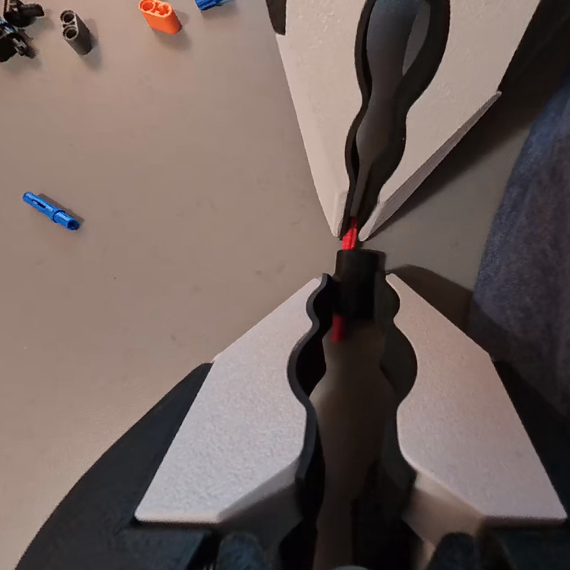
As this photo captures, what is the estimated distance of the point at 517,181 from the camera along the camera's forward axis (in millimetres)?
139

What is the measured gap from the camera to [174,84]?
193 millimetres

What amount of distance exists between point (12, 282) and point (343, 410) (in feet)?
0.461

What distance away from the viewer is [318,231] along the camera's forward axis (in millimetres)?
162

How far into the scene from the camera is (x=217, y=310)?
0.163 metres

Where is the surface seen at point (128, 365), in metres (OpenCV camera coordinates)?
(-0.056, 0.031, 0.165)

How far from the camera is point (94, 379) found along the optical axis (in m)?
0.166

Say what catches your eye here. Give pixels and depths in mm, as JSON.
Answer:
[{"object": "blue pin", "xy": [51, 211], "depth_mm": 183}, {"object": "tabletop", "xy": [180, 310], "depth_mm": 166}, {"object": "small black connector", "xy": [358, 283], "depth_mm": 145}]

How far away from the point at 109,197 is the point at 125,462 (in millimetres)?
135

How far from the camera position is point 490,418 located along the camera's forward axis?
72 millimetres

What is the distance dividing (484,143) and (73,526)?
0.553ft

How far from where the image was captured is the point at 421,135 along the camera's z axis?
0.119 m

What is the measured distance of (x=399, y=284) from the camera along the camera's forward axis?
118 mm

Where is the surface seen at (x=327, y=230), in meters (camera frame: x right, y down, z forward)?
(0.018, -0.020, 0.161)

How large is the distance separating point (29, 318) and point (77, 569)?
14.0cm
